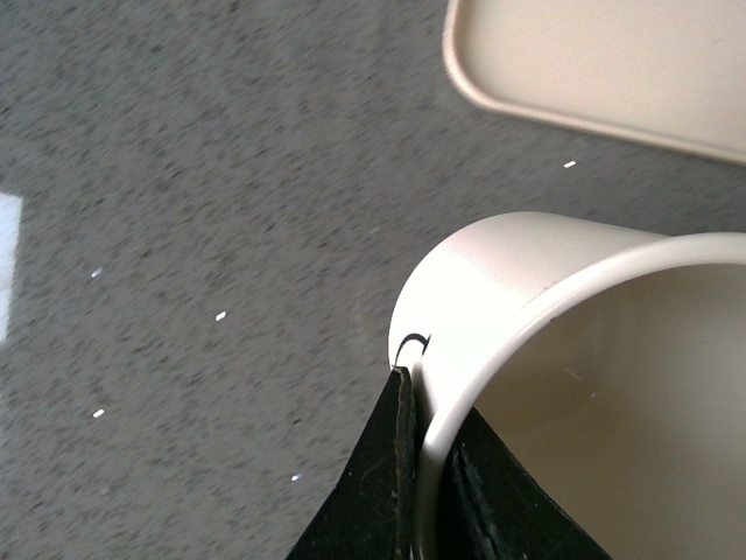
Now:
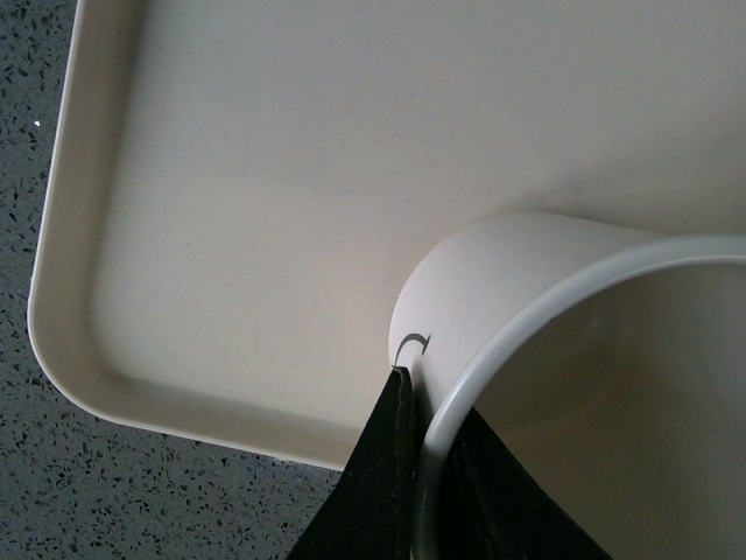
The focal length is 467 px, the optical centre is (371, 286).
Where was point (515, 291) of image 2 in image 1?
moved
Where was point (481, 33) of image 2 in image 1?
out of view
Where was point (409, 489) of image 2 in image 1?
on the gripper
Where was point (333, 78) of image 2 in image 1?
out of view
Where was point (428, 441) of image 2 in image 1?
on the gripper
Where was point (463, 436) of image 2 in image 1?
on the gripper
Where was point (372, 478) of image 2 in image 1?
on the gripper
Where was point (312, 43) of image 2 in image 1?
out of view
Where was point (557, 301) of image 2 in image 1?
moved
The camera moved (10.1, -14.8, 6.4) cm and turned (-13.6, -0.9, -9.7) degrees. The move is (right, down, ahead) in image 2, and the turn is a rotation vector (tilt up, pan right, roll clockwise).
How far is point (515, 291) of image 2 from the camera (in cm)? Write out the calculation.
In image 1: it moved, so can't triangulate
Depth: about 7.5 cm
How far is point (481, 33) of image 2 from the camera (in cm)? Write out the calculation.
In image 1: out of view, so can't triangulate
Depth: about 14.8 cm
